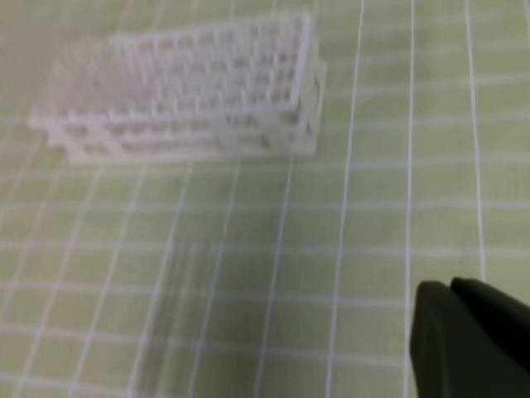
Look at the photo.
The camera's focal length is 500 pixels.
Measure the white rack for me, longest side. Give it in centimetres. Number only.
26.1

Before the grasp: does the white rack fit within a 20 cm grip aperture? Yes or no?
Yes.

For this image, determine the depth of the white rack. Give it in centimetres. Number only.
39.8

